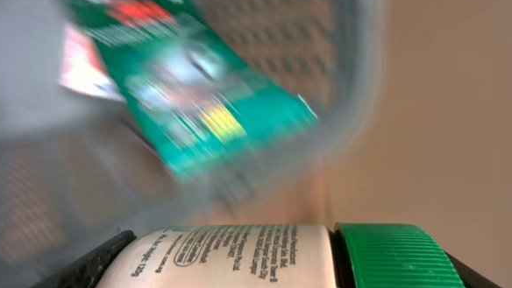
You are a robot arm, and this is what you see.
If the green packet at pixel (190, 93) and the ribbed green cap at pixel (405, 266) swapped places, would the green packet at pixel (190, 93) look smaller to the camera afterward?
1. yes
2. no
2

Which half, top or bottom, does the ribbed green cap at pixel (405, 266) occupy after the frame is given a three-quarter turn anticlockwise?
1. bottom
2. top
1

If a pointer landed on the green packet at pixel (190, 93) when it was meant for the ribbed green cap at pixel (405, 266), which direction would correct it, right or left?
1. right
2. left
1

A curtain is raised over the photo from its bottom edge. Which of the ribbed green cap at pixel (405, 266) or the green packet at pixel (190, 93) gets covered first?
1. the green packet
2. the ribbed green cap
2

